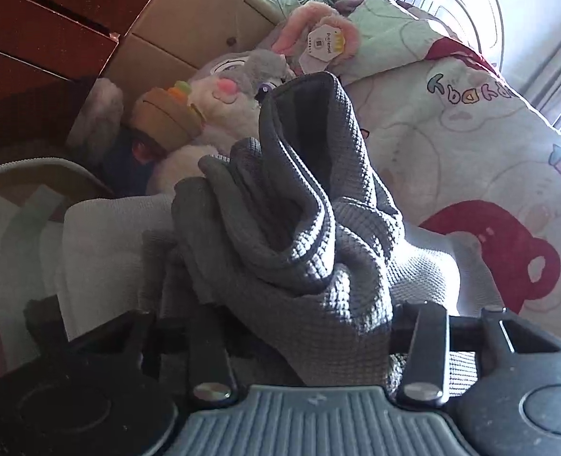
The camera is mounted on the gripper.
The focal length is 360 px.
The estimated depth of the surface at (377, 67) from the camera is 58 cm.
Between the surface at (516, 290) and the surface at (259, 7), the nearer to the camera turns out to be the surface at (516, 290).
Seen from the camera, the surface at (239, 58) lies at a depth of 52 cm.
Between the surface at (508, 80) and the surface at (297, 54), the lens is nearest to the surface at (297, 54).
The surface at (187, 63) is at a depth of 57 cm.
